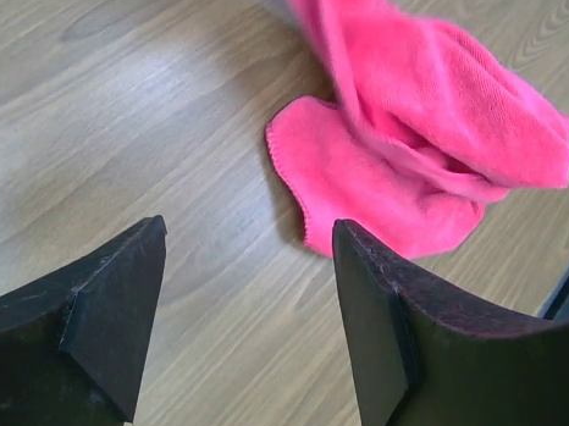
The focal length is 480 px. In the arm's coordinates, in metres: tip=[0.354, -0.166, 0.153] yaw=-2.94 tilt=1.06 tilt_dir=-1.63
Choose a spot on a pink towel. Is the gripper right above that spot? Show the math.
Pink towel: at (432, 131)
Spot straight below the gripper: (155, 229)
Offset right in the picture ≈ 0.145 m
Offset up in the picture ≈ 0.056 m
Picture right, in the arm's axes = (cos(yaw), sin(yaw)) = (cos(-2.94), sin(-2.94)) = (-0.980, -0.200)
Picture up, in the arm's axes = (-sin(yaw), cos(yaw)) = (0.200, -0.980)
Move = offset right * picture right + offset up * picture up = 0.145 * (-0.980, -0.200) + 0.056 * (0.200, -0.980) = (-0.131, -0.084) m
Goal = tip + move = (0.354, -0.166) + (-0.131, -0.084) = (0.223, -0.250) m
Length of the move = sqrt((-0.131)^2 + (-0.084)^2) = 0.156 m
Lined up (within 0.02 m)? 0.156 >= 0.02, so no
